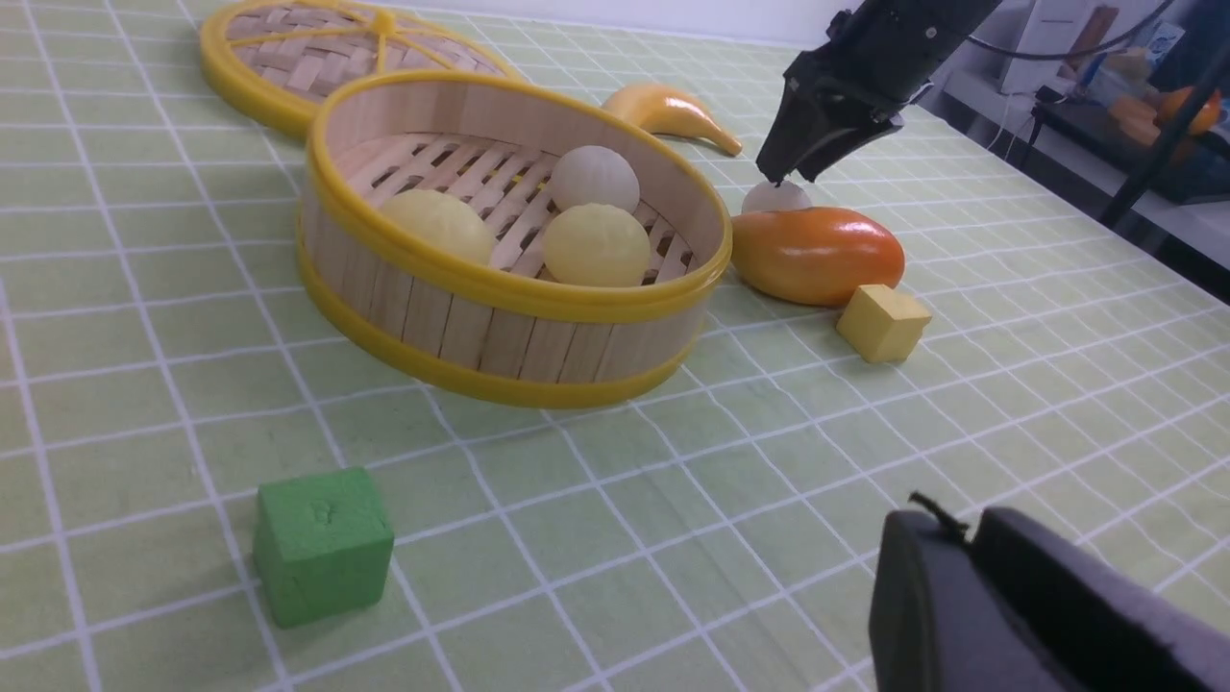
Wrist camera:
The basket at (x=519, y=339) width (mm)? A rough figure will do.
roughly 195 mm
Could you tell me whether the yellow cube at (x=881, y=323) would fit into a gap 20 mm wide? Yes or no?
no
How far is the yellow cube at (x=881, y=323) from me, looking through this camera (mm)? A rough figure will do.
roughly 521 mm
Measure the straight-line distance from the yellow cube at (x=881, y=323) to the basket at (x=519, y=339). (in mm) A rough figure will do.
roughly 245 mm
Tell me the distance from the viewpoint to the basket at (x=519, y=339). (in mm) A rough figure will do.
roughly 381 mm
